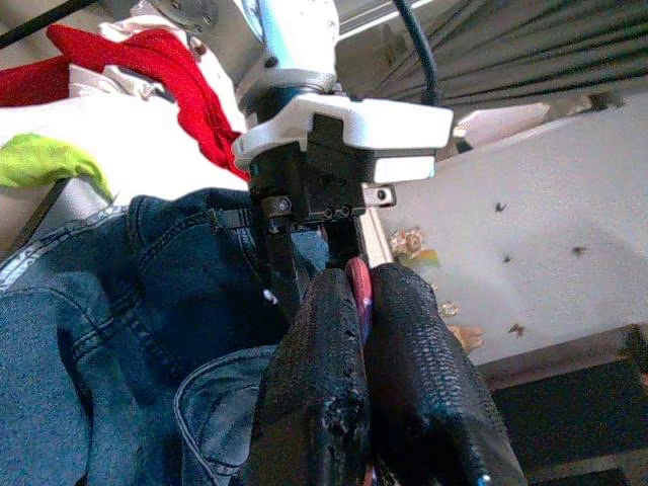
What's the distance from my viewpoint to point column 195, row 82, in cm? Around 58.2 centimetres
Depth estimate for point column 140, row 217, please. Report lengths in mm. Around 274 millimetres
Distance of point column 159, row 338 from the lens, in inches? Around 9.6 inches
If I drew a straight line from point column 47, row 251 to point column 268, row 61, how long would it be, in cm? Around 19.7 centimetres
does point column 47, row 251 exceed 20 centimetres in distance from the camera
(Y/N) Y
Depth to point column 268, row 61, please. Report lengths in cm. Around 19.9 centimetres
